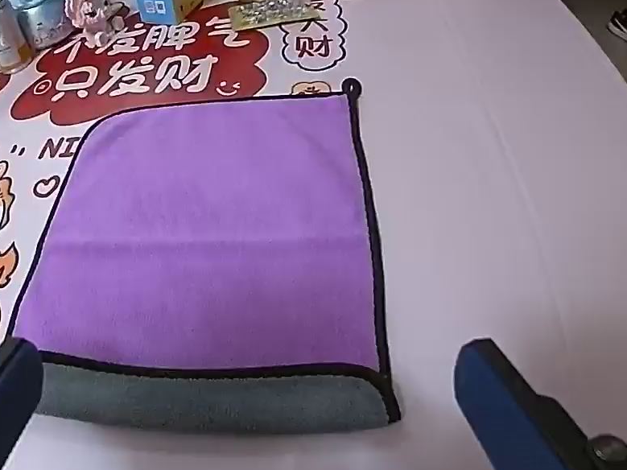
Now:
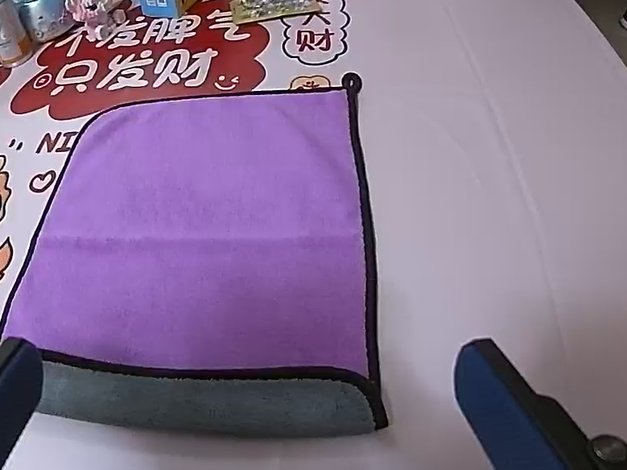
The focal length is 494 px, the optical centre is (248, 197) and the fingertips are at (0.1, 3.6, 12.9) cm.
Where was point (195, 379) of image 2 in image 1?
[207, 379]
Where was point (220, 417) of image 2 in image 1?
[233, 415]
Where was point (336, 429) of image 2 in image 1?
[348, 423]
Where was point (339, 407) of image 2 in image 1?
[352, 401]
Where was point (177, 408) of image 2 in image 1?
[190, 407]
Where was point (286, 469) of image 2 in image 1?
[299, 465]
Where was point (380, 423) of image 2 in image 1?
[393, 417]
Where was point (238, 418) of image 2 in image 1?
[251, 415]
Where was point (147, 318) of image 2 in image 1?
[157, 320]
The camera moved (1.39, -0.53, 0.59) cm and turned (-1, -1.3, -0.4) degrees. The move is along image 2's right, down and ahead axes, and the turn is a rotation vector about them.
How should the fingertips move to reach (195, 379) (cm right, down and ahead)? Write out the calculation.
Match in image 1: (207, 379)
Lens distortion: small
With the camera's turn undone = (207, 379) rotated by (1, 1.3, 0.4) degrees = (217, 369)
Disparity in x = 217 - 195 = 22 px
Pixels from centre = 217 - 248 = -31 px
Depth = (focal length × move right - pixels from centre × move ahead) / disparity = (494 × 1.39 - (-31) × 0.59) / 22 = (686.66 - (-18.29)) / 22 = 704.95 / 22 = 32.0 cm
Right of the camera ≈ -3.6 cm
Down from the camera ≈ 12.4 cm
Offset = (right, down, depth) - fingertips = (-3.6, 12.4, 32.0) - (0.1, 3.6, 12.9) = (-3.7, 8.8, 19.1) cm
If I closed now, would that point be between the fingertips? no
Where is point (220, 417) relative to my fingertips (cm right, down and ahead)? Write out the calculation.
Match in image 1: (233, 415)
Lens distortion: significant, but it mostly cancels in the depth
With the camera's turn undone = (233, 415) rotated by (1, 1.3, 0.4) degrees = (243, 405)
Disparity in x = 243 - 220 = 23 px
Pixels from centre = 243 - 248 = -5 px
Depth = (focal length × move right - pixels from centre × move ahead) / disparity = (494 × 1.39 - (-5) × 0.59) / 23 = (686.66 - (-2.95)) / 23 = 689.61 / 23 = 30.0 cm
Right of the camera ≈ -1.8 cm
Down from the camera ≈ 14.4 cm
Offset = (right, down, depth) - fingertips = (-1.8, 14.4, 30.0) - (0.1, 3.6, 12.9) = (-1.9, 10.8, 17.1) cm
If I closed now, would that point be between the fingertips? no
